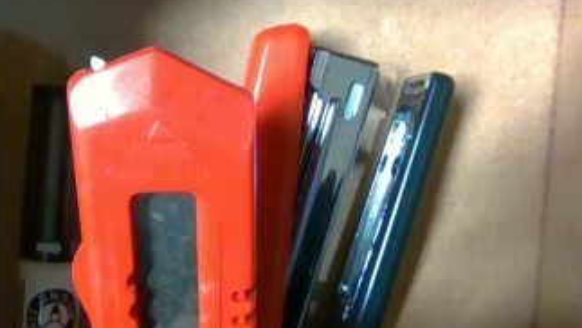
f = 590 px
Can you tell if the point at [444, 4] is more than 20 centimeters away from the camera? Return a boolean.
false
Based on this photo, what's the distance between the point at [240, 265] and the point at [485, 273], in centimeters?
8.9
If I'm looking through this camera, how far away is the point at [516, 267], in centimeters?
14.7
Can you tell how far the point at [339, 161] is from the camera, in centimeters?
13.0
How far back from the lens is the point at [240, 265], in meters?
0.075
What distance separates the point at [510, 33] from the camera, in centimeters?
14.2
